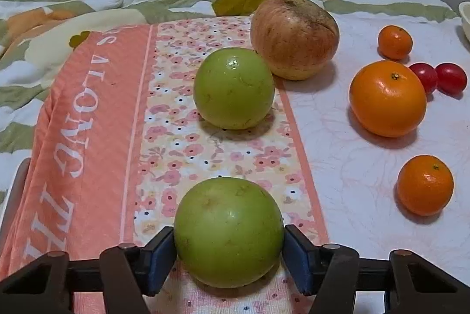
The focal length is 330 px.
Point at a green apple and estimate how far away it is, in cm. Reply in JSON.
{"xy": [227, 225], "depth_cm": 12.6}
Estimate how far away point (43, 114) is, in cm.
20.8
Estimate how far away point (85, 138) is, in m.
0.222
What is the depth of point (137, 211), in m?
0.187
